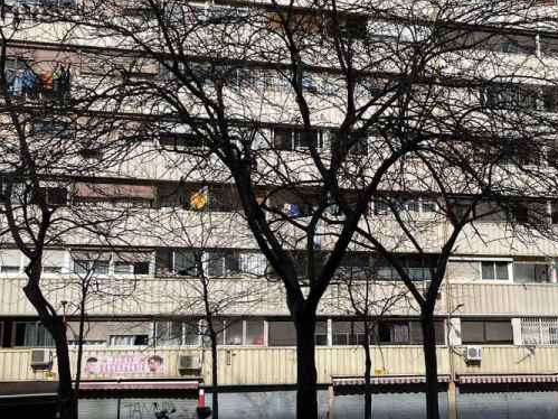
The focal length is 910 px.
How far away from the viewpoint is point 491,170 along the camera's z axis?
13.4 metres

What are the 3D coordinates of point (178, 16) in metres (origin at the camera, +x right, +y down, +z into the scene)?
(-1.62, -3.14, 15.11)

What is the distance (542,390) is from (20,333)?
19.0 metres

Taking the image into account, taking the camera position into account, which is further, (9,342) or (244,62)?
(9,342)

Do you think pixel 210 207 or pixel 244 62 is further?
pixel 210 207

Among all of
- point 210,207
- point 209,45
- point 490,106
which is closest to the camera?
point 490,106

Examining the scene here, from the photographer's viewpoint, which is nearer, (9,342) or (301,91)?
(301,91)

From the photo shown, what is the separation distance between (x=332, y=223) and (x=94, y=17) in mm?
5143

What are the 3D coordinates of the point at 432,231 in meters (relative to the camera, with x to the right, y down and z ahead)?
(5.63, 0.80, 33.26)

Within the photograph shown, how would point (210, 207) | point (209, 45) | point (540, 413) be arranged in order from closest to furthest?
point (209, 45) < point (210, 207) < point (540, 413)

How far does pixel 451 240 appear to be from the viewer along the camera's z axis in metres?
18.1

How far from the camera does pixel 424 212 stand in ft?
106

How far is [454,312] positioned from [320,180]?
20353 millimetres

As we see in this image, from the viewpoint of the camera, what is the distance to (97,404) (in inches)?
1248

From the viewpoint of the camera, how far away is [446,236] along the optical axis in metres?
32.6

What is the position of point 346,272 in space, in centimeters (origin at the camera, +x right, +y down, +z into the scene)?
(214, 201, 2906)

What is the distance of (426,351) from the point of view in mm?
18353

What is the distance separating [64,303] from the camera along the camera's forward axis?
25315mm

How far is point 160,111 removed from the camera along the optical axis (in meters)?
15.0

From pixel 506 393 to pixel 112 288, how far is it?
49.3 feet

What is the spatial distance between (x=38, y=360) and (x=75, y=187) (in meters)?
16.4

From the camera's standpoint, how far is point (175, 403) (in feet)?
106

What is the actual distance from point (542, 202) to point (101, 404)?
21058 mm
